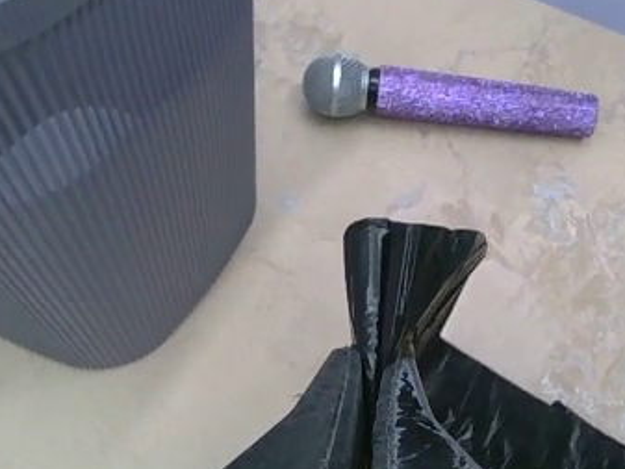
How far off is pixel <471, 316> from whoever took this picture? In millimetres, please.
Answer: Looking through the camera, pixel <471, 316> is about 503 millimetres away.
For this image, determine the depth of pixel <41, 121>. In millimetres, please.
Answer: Pixel <41, 121> lies at roughly 297 millimetres from the camera.
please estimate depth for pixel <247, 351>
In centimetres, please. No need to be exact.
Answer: The camera is separated from pixel <247, 351> by 49 centimetres.
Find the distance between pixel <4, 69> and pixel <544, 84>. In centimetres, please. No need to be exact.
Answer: The estimated distance from pixel <544, 84> to pixel <4, 69> is 49 centimetres.
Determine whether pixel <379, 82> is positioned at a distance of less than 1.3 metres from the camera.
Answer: yes
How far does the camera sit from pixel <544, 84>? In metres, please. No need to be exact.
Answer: Measured from the camera, pixel <544, 84> is 0.63 metres away.
